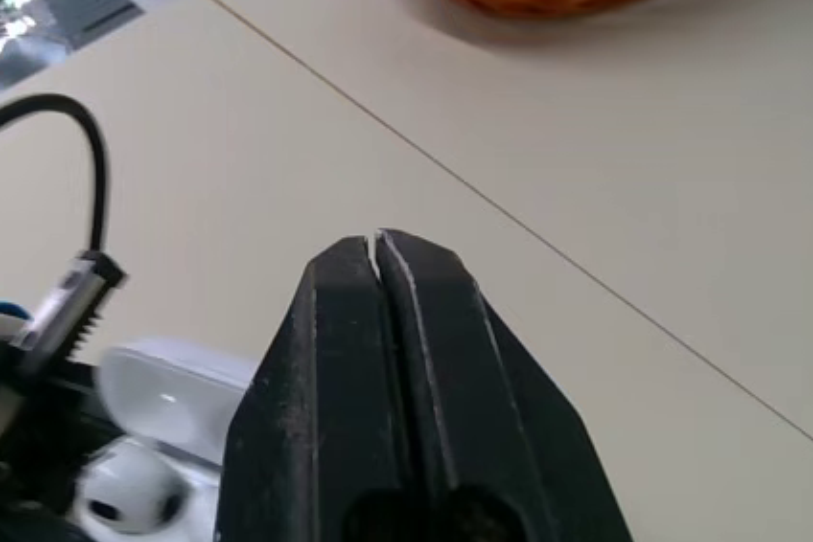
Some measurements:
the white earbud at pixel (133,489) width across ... 1.9 cm
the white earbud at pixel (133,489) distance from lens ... 14.2 cm
